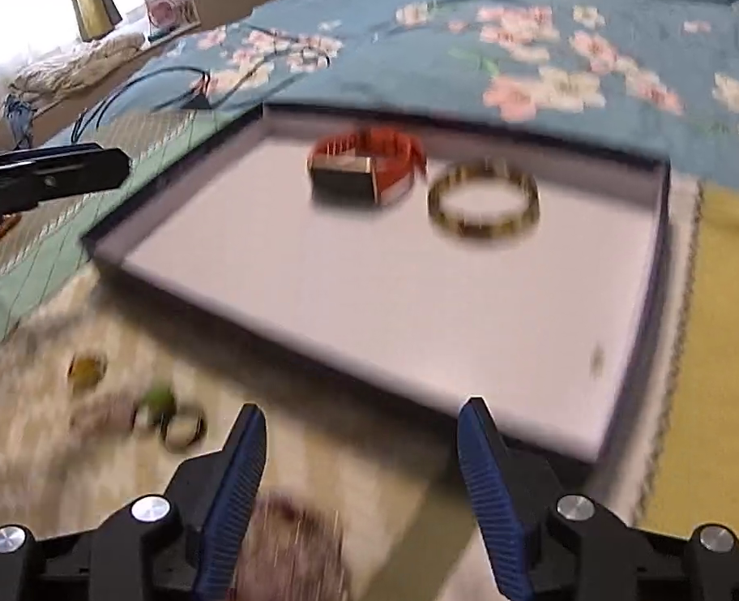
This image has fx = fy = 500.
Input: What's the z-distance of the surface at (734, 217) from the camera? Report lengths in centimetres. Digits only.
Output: 21.9
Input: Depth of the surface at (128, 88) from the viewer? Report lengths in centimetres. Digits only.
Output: 91.4
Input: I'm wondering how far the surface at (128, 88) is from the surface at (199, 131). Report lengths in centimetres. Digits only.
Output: 68.6
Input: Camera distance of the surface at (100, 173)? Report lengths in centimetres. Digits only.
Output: 18.6
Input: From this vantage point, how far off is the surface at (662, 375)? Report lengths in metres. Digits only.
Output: 0.177
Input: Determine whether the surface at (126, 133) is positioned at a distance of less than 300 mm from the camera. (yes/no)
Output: No.
